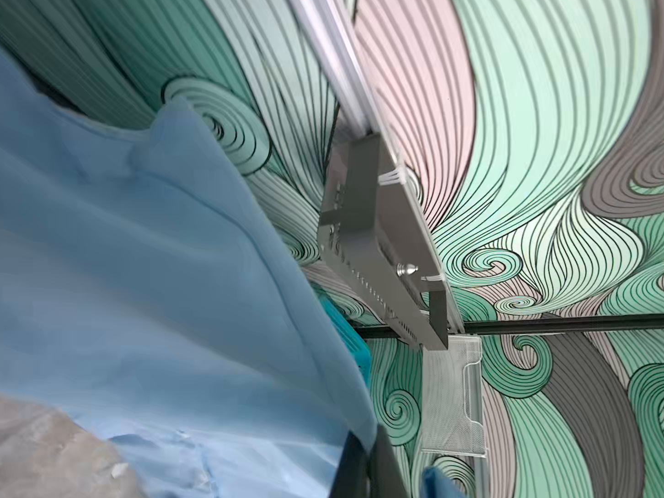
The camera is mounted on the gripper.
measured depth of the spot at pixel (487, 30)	260 millimetres
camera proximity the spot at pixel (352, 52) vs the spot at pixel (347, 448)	the spot at pixel (347, 448)
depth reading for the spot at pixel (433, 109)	329 millimetres
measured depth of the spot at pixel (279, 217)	548 millimetres
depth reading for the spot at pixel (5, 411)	349 millimetres
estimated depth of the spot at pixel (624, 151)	330 millimetres
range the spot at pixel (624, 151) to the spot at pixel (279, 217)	486 millimetres
